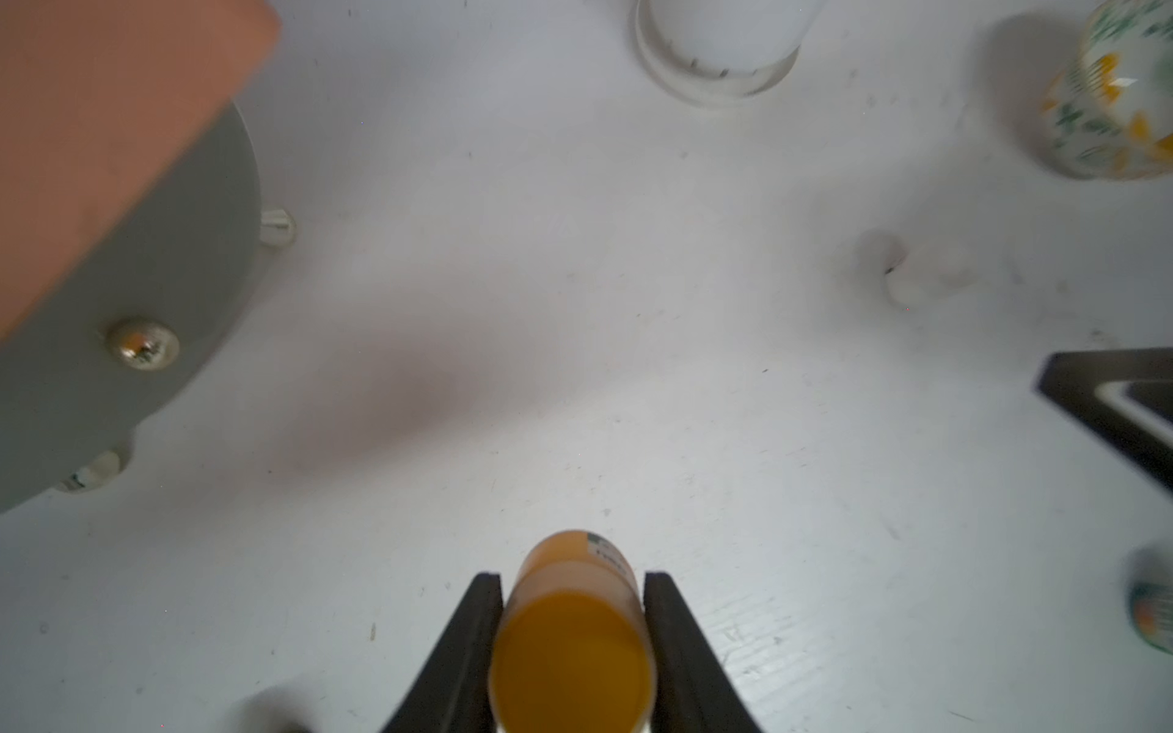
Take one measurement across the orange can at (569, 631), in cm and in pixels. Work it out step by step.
Physical span ~ 2.6 cm
Edges: (497, 631), (647, 631)
Apparent span = 647 - 497 = 150 px
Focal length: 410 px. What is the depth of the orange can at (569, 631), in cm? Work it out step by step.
Distance = focal length * physical span / apparent span = 410 * 2.6 / 150 = 7.1 cm
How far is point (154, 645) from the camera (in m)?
0.213
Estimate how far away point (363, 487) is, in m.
0.233
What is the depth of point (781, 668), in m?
0.223
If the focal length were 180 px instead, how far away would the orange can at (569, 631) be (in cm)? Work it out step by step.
Distance = focal length * physical span / apparent span = 180 * 2.6 / 150 = 3.1 cm
